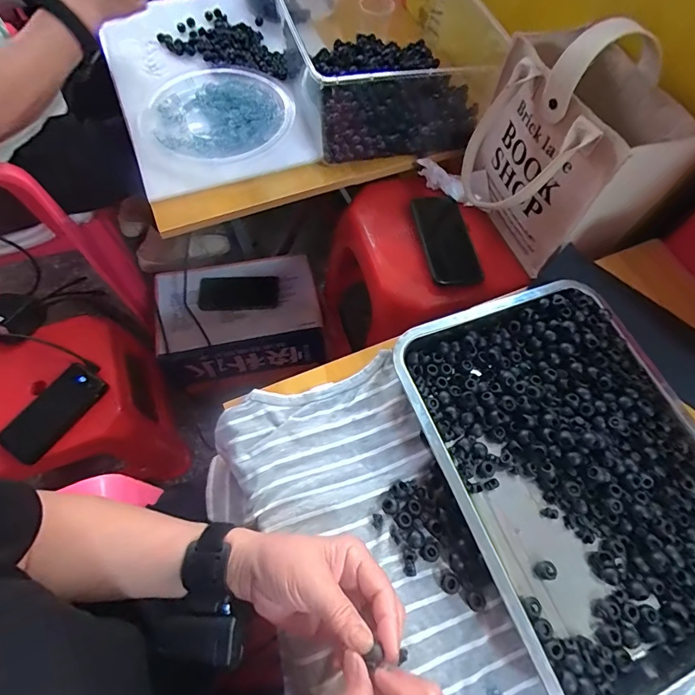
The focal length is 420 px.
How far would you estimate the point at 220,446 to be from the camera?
434mm

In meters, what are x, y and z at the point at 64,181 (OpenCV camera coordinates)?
(-0.487, -0.286, 0.726)

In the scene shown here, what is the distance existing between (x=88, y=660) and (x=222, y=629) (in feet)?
0.30

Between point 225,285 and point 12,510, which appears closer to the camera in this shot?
point 12,510

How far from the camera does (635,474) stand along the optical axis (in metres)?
0.39

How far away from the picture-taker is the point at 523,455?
1.303ft

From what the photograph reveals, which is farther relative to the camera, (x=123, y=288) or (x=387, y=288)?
(x=123, y=288)

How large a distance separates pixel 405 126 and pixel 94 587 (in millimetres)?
659

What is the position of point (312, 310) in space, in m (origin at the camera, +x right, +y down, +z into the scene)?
(-0.071, -0.077, 0.868)

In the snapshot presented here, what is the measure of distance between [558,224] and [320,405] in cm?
38.3

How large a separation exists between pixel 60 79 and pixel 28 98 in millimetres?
107

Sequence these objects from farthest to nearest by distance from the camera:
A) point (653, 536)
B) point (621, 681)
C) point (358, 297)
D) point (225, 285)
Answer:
point (358, 297) → point (225, 285) → point (653, 536) → point (621, 681)

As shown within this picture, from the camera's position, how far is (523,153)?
545 millimetres

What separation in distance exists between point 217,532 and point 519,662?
267 mm

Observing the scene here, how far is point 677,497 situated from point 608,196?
0.33 metres

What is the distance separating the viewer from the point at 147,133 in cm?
65.0

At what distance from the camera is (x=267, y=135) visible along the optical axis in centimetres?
64.4

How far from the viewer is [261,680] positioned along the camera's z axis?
1.608ft

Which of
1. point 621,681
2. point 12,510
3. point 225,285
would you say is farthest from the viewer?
point 225,285

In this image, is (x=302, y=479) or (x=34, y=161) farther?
(x=34, y=161)

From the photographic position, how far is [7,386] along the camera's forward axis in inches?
27.98

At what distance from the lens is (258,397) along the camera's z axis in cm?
42.9

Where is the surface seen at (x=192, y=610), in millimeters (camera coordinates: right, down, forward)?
(-124, 210, 344)
